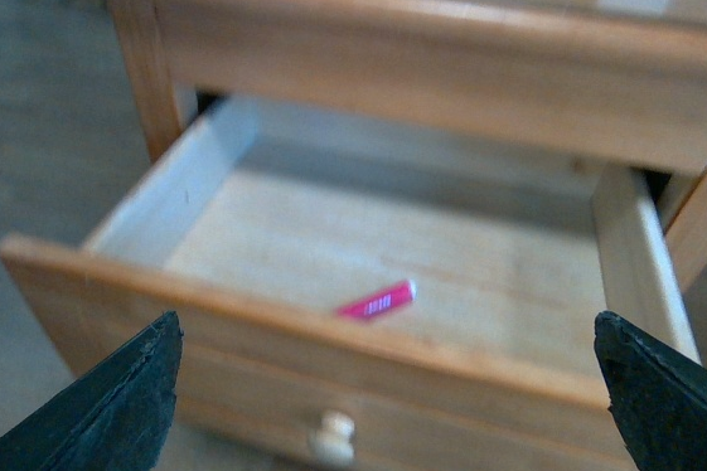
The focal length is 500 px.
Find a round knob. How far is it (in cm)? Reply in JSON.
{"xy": [330, 442], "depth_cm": 25.3}
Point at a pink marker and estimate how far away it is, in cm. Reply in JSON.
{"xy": [397, 295], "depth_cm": 36.5}
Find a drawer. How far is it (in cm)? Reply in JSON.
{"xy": [282, 212], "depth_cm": 43.9}
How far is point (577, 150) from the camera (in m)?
0.327
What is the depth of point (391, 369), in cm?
22.5
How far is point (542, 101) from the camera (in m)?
0.308
